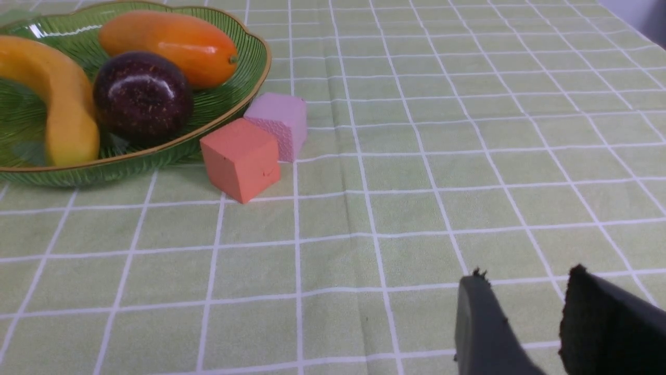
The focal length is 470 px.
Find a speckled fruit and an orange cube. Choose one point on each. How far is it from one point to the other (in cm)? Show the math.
Speckled fruit: at (142, 90), depth ≈ 32.3 cm
Orange cube: at (239, 147), depth ≈ 31.6 cm
Gap across the image ≈ 7.8 cm
Depth gap = 32.3 - 31.6 = 0.7 cm
Total distance = sqrt(gap across the image^2 + depth gap^2) = sqrt(7.8^2 + 0.7^2) = 7.8 cm
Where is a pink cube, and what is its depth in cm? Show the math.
Position in the image: (276, 112)
Edge pixels: (262, 94), (303, 143)
Apparent span = sqrt((303 - 262)^2 + (143 - 94)^2) = 64 px
Real span ≈ 4.8 cm
Depth = focal length * real span / apparent span = 470 * 4.8 / 64 = 35.2 cm
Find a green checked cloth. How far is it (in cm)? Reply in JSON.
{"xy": [482, 163], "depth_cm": 37.3}
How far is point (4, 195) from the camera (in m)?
0.329
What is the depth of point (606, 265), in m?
0.300
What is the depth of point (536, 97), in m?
0.452
